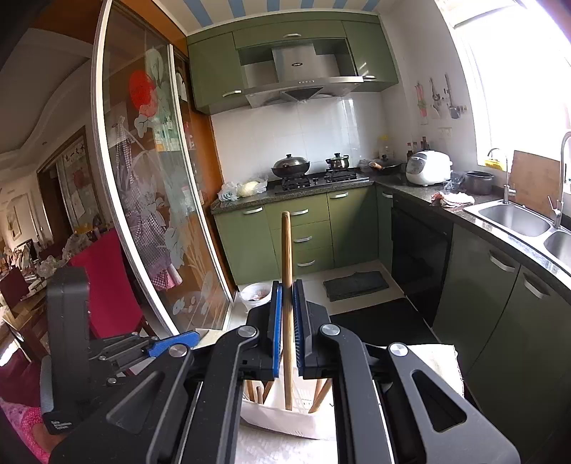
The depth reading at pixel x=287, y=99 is 1.71 m.
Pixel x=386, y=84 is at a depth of 1.47 m.
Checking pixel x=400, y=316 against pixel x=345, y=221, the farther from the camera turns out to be pixel x=345, y=221.
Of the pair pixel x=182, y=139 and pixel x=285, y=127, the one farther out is pixel x=285, y=127.
